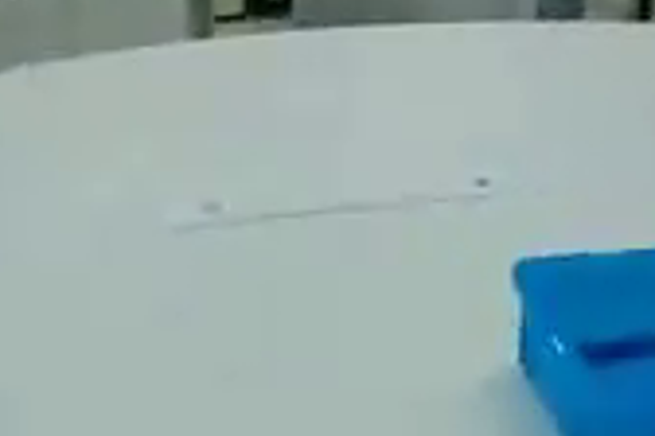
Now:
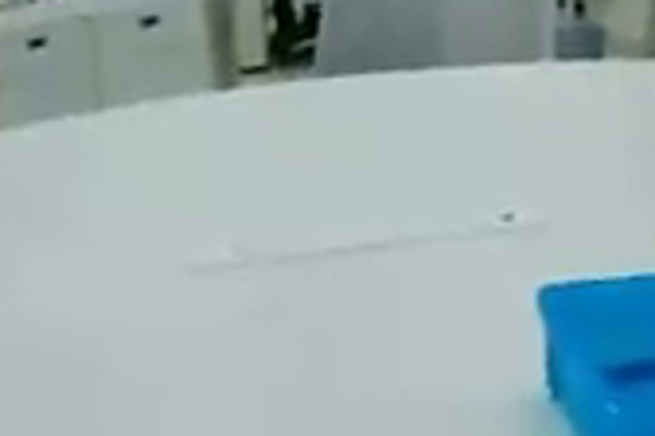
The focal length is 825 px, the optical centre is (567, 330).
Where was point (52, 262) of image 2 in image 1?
[19, 218]
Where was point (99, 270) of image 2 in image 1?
[67, 227]
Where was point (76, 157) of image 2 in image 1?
[47, 108]
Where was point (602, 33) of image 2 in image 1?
out of view
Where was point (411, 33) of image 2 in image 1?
out of view
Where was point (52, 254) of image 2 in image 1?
[20, 210]
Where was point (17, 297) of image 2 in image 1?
out of view
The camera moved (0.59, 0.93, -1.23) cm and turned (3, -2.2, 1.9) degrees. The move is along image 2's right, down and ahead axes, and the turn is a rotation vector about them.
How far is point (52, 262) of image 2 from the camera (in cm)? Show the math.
In image 1: (19, 218)
Lens distortion: too large to triangulate
Estimated depth: about 55.3 cm
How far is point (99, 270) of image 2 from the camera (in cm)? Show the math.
In image 1: (67, 227)
Lens distortion: too large to triangulate
Estimated depth: about 54.3 cm
